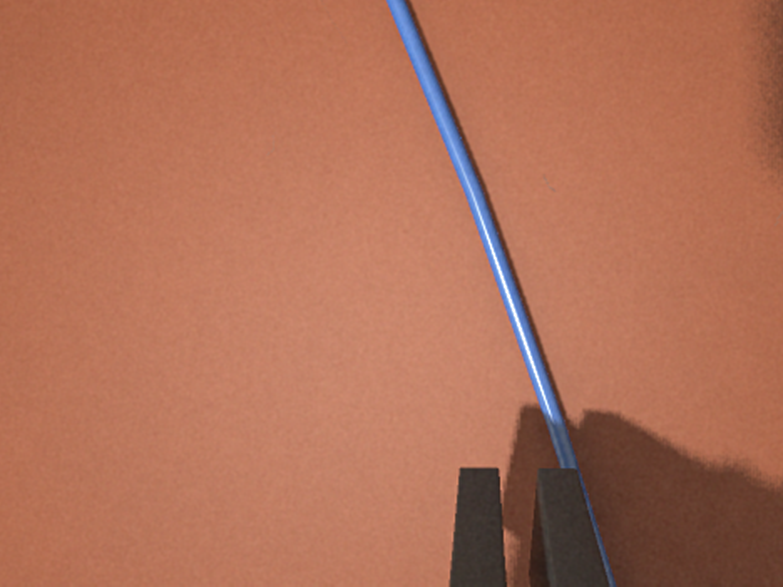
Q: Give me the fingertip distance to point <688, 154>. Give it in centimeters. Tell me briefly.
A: Straight-line range from the fingertips to point <688, 154>: 7.2 centimeters.
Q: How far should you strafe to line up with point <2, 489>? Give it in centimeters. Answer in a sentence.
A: The horizontal offset in the image from the tool tip to point <2, 489> is 11.0 centimeters left.
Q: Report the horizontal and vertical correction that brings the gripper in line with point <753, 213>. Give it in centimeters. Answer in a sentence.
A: Getting the TCP in line with point <753, 213> takes 4.4 centimeters right and 4.3 centimeters up.
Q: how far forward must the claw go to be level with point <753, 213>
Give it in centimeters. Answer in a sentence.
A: The axial distance from the jaws to point <753, 213> is 3.3 centimeters.
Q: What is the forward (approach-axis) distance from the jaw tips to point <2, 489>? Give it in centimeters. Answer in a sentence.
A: The forward distance from the fingertips along the approach axis to point <2, 489> is 3.3 centimeters.
